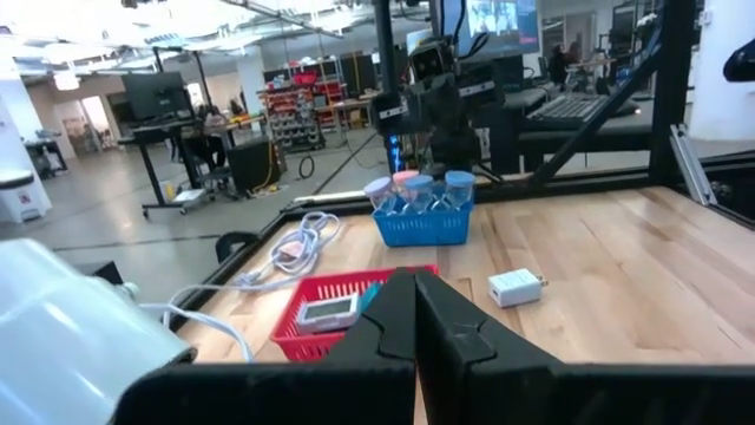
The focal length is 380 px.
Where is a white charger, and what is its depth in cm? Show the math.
Pixel: (514, 287)
Endpoints: (489, 293), (543, 281)
Size in pixels = √((543 - 489)² + (293 - 281)²) = 55 px
Actual size ≈ 5.9 cm
Depth = focal length × actual size / size in pixels = 380 × 5.9 / 55 = 40.8 cm
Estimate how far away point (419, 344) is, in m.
0.088
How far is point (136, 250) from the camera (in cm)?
321.3
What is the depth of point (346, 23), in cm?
499.2
